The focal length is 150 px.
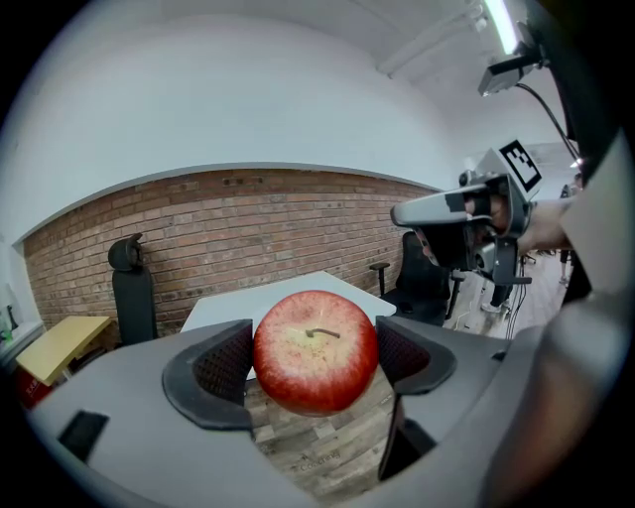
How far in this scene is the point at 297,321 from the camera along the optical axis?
0.297ft

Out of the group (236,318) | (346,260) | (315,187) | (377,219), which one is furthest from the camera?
(377,219)

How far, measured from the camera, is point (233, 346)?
0.232 feet

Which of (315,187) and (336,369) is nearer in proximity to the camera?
(336,369)

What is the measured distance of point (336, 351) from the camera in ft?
0.248

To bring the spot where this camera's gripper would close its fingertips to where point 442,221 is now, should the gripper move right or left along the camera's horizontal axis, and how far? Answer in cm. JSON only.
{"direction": "right", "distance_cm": 11.7}

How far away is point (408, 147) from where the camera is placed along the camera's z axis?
1.181m

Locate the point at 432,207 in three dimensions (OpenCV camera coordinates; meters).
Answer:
(0.118, -0.045, 0.128)

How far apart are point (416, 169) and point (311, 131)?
1.197m

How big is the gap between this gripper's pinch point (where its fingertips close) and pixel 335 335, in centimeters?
2.8

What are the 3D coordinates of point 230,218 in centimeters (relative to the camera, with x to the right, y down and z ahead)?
(-46.1, -17.6, 73.2)

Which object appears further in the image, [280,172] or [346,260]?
[346,260]

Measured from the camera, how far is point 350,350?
76 mm

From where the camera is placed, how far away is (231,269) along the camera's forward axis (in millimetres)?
761

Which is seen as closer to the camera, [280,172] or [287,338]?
[287,338]

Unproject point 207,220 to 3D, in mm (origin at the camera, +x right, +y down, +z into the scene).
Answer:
(-570, -162, 678)

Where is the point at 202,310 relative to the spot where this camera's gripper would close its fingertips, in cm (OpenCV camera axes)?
(-53.6, 22.0, 46.2)

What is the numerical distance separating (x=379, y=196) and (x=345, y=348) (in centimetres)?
136.9

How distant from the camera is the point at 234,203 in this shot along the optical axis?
2.399ft

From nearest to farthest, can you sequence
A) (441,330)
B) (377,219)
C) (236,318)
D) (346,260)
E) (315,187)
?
(441,330), (236,318), (315,187), (346,260), (377,219)

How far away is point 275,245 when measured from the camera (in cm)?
86.0

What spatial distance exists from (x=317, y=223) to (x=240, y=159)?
0.583 metres

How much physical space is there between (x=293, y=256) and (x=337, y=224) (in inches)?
15.38

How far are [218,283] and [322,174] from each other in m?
0.935

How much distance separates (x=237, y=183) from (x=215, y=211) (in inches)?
7.70

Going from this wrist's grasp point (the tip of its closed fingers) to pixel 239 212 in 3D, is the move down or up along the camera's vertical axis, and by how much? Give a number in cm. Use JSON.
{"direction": "up", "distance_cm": 26.4}

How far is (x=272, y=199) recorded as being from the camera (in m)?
0.822
